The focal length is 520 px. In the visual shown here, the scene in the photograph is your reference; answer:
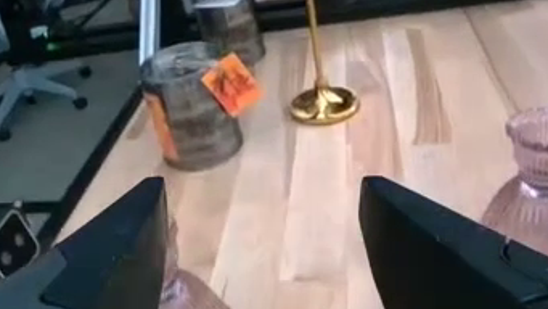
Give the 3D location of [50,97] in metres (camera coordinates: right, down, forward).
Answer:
(-1.215, -0.308, 2.729)

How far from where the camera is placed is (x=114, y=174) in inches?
18.89

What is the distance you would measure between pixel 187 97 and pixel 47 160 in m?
2.002

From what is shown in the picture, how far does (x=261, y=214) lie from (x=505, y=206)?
167 mm

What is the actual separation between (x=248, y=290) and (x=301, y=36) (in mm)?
408

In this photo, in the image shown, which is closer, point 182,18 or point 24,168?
point 182,18

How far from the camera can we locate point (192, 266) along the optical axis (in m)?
0.370

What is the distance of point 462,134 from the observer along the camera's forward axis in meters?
0.442

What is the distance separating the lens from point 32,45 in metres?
0.764

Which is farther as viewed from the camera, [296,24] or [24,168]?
[24,168]

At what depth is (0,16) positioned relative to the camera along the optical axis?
71.9 cm

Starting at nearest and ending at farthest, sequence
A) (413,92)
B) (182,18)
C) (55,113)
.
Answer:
(413,92) → (182,18) → (55,113)

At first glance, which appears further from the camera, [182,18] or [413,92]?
[182,18]

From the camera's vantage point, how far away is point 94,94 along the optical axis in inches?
105.25

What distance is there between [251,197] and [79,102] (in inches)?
94.93

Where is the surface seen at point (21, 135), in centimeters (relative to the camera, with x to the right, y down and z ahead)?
(-122.8, -8.8, 244.0)

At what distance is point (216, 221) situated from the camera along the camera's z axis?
0.404m

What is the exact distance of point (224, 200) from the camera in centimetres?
42.3

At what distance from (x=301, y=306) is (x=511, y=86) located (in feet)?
0.974

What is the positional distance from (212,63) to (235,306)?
0.195 m

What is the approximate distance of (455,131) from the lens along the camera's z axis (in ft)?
1.467

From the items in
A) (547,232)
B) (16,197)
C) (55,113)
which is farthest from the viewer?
(55,113)

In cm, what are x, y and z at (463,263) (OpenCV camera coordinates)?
(2.6, 1.5, 7.5)
